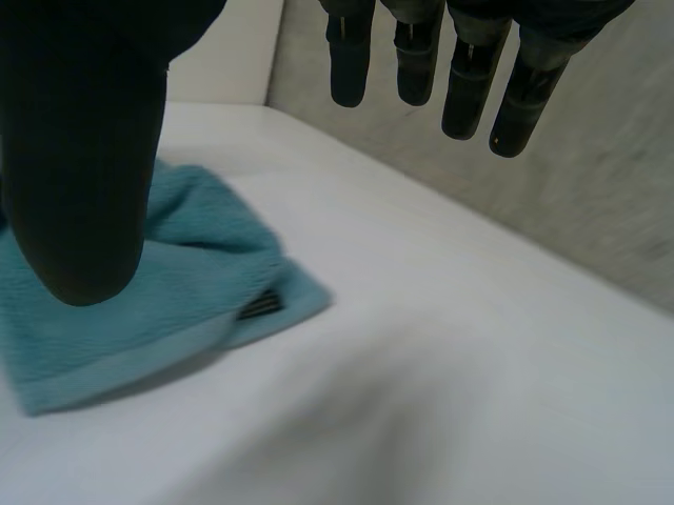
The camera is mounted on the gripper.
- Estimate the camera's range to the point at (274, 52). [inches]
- Approximately 35.0 in
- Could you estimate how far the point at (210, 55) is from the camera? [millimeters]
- Approximately 791 mm
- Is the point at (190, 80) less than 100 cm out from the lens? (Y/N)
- Y
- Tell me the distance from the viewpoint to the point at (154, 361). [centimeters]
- Approximately 23.3 cm
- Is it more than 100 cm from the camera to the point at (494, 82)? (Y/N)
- N
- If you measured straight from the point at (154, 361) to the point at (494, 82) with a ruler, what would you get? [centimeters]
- Approximately 61.0 cm
